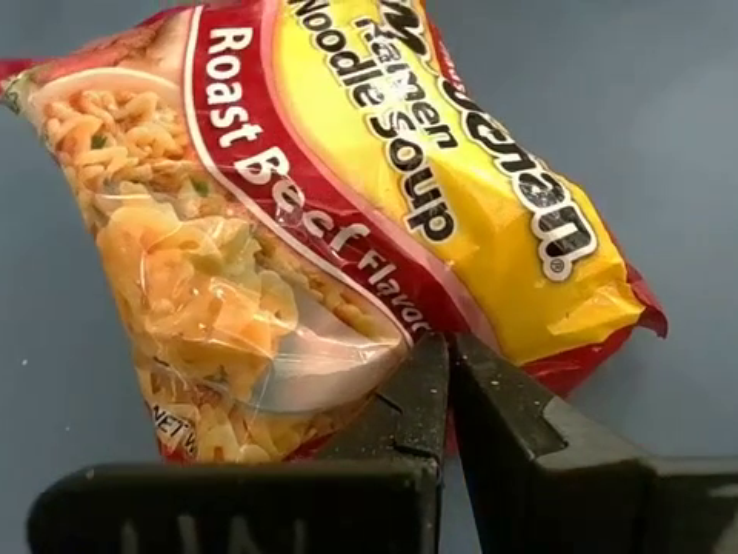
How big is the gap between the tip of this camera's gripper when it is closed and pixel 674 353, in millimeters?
60

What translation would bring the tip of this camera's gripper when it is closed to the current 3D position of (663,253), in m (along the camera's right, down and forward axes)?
(0.064, -0.025, 0.029)

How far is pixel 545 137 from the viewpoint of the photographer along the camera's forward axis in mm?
160

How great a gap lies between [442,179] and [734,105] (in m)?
0.128

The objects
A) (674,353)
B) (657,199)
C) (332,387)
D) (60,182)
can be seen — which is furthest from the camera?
(60,182)

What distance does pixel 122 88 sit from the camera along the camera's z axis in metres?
0.113

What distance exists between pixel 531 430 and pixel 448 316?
0.040 meters

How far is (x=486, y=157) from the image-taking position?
0.104 m

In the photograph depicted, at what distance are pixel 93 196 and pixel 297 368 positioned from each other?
0.055 m

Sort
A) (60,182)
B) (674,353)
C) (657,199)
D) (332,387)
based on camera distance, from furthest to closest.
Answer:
(60,182) > (657,199) > (674,353) > (332,387)

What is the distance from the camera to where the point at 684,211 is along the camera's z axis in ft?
0.465

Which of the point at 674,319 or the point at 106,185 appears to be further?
the point at 674,319

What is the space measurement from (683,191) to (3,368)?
20.0 centimetres

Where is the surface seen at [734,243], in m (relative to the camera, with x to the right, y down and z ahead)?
(0.105, -0.009, 0.135)

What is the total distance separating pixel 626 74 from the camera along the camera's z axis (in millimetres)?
170

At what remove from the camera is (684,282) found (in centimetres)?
13.2

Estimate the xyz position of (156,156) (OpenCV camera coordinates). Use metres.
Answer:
(-0.043, -0.025, 0.107)

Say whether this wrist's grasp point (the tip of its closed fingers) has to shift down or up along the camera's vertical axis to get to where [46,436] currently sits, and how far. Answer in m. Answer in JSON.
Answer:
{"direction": "down", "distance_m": 0.022}

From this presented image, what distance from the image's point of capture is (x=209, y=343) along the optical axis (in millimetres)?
96

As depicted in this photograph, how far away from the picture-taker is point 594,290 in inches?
4.02

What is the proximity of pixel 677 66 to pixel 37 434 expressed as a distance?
0.745 feet

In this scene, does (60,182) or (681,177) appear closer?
(681,177)

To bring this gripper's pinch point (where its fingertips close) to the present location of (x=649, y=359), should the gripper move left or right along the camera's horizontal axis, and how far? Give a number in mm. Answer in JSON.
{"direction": "right", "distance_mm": 52}

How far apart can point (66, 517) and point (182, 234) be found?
7.0cm

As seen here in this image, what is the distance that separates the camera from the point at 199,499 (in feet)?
0.122

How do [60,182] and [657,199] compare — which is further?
[60,182]

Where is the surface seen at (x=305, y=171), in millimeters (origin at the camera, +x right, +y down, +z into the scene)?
(-13, -21, 102)
